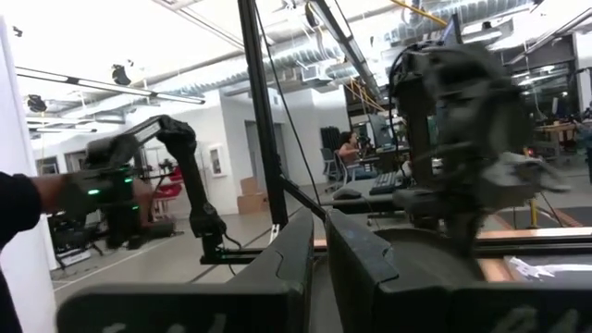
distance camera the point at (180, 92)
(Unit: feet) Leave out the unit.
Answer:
17.2
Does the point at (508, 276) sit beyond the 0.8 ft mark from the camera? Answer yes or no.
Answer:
yes
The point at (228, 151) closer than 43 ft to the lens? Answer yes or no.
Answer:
yes
